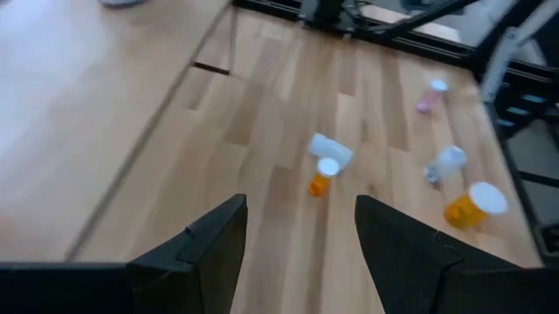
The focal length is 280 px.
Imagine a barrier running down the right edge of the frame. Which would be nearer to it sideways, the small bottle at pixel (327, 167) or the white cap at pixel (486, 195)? The white cap.
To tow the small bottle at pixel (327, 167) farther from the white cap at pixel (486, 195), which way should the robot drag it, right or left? Left.
